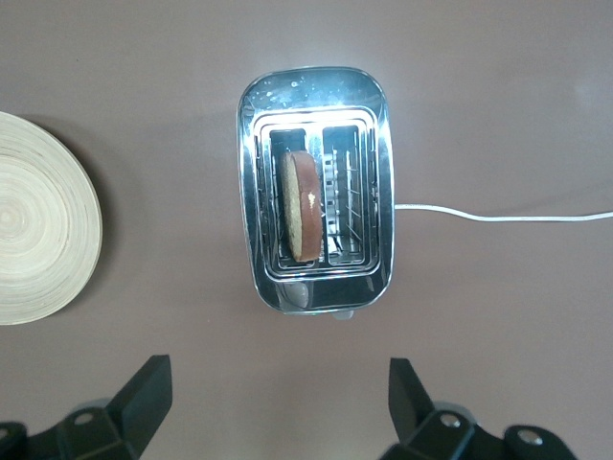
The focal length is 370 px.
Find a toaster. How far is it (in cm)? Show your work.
Pixel: (316, 94)
Edges: (312, 67), (320, 312)
Apparent size = sqrt((320 - 312)^2 + (312 - 67)^2) = 245 px
True size ≈ 24.8 cm
Distance = focal length * true size / apparent size = 370 * 24.8 / 245 = 37.5 cm
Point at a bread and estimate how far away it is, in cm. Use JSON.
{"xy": [302, 206], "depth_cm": 31.7}
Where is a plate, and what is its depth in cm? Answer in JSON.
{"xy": [44, 230], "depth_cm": 54.3}
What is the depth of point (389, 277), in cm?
39.5
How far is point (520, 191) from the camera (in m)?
0.56
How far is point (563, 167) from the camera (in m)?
0.56
